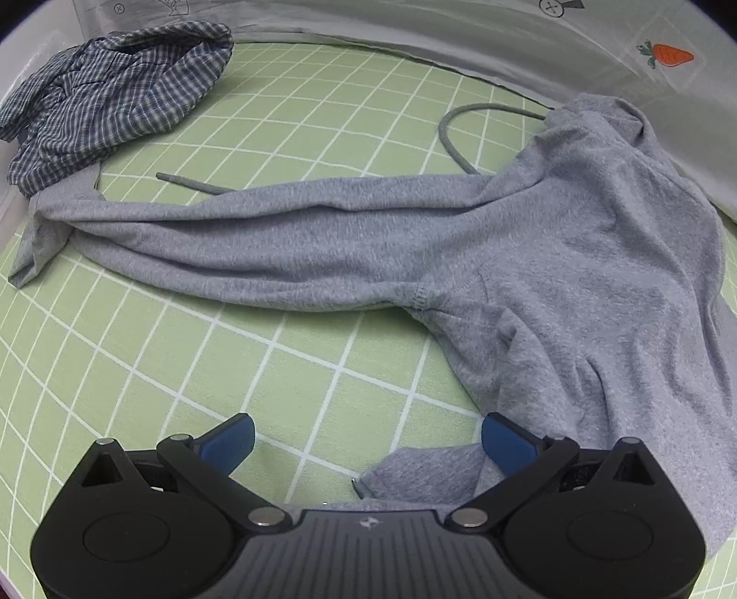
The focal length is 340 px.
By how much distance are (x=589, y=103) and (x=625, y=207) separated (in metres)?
0.136

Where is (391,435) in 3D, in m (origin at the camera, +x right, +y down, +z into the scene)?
(0.011, 0.049, 0.161)

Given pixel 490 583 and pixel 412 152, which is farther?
pixel 412 152

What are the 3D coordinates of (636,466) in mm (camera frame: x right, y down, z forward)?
(77, 38, 70)

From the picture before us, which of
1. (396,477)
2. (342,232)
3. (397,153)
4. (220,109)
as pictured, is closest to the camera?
(396,477)

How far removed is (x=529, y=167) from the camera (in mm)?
208

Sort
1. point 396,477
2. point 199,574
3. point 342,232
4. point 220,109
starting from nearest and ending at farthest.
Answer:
point 199,574 → point 396,477 → point 342,232 → point 220,109

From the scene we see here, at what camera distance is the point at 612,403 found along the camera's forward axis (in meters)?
0.141

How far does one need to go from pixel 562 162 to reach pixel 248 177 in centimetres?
23.3

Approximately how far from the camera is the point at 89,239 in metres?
0.191

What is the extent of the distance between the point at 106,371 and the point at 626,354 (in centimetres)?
31.4

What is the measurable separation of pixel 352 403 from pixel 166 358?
0.109 meters

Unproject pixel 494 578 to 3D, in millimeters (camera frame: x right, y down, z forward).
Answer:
(20, 39, 42)

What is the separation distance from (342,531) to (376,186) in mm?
196

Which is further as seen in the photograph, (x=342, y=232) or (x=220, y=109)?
(x=220, y=109)

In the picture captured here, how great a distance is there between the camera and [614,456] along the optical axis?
2.88 inches

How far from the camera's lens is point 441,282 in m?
0.187

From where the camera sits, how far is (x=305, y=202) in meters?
0.194

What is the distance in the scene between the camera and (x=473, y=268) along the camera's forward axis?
18.6 cm

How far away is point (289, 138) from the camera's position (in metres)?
0.246

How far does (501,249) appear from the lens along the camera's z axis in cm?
18.9

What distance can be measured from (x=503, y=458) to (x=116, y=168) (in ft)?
1.256

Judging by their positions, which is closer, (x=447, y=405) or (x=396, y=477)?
(x=396, y=477)
